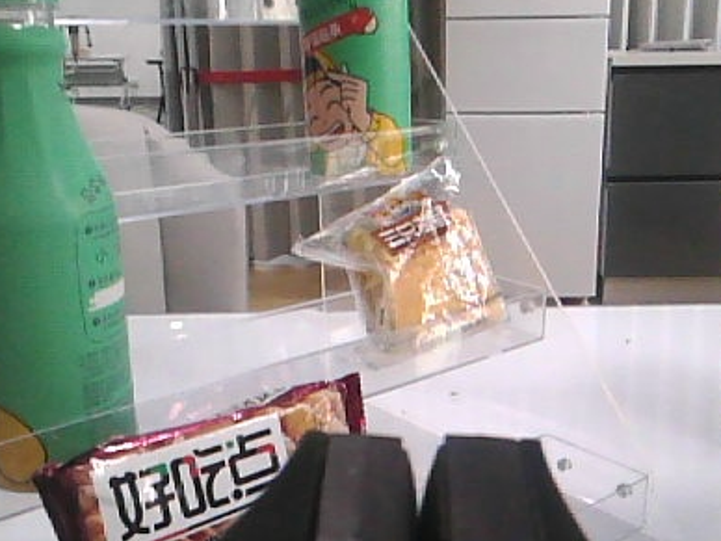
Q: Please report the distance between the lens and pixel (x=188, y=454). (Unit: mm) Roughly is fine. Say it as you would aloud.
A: three hundred sixty-six millimetres
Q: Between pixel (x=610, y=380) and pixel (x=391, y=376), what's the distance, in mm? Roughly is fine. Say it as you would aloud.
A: three hundred twenty-seven millimetres
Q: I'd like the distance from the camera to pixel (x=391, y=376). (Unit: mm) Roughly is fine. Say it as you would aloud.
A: four hundred eighty-two millimetres
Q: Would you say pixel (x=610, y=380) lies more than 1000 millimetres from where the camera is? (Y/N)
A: N
